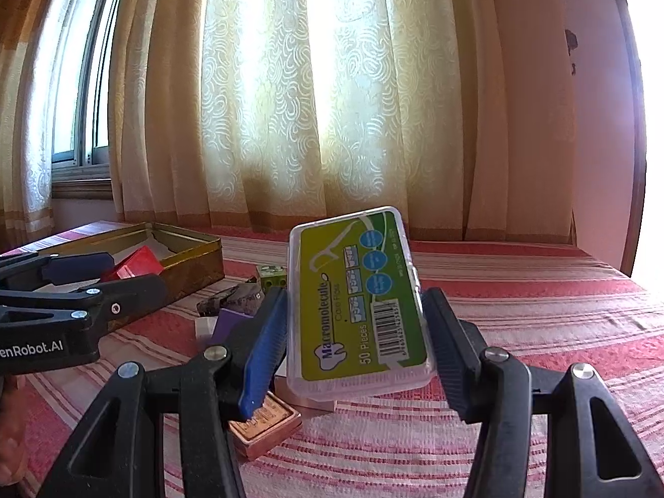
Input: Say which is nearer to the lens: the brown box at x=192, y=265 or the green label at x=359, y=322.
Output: The green label
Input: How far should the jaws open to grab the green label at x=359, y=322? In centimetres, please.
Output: Approx. 4.2 cm
